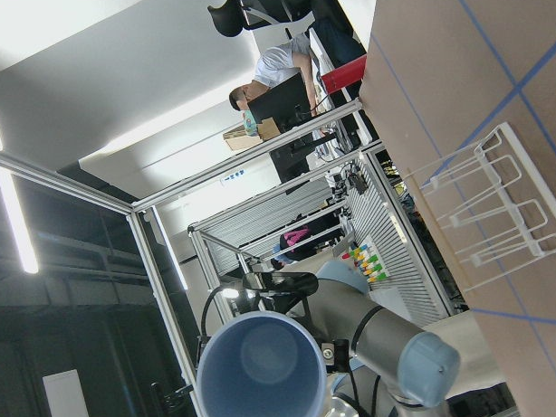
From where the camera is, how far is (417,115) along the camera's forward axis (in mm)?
961

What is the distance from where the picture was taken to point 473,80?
695mm

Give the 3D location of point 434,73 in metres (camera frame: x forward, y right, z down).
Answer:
(0.818, 0.306, -0.265)

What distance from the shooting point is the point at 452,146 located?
85.9 centimetres

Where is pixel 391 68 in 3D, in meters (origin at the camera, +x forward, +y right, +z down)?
(1.007, 0.274, -0.339)

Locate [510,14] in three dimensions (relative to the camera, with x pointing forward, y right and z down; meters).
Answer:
(0.546, 0.305, -0.256)

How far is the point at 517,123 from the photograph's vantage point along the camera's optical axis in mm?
624

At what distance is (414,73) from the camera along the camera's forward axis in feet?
2.956

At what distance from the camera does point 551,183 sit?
1.969 ft

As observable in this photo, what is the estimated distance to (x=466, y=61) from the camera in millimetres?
690

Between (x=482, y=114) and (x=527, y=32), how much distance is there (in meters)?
0.196

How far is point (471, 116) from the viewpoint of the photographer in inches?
29.39

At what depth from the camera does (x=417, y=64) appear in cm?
86.9
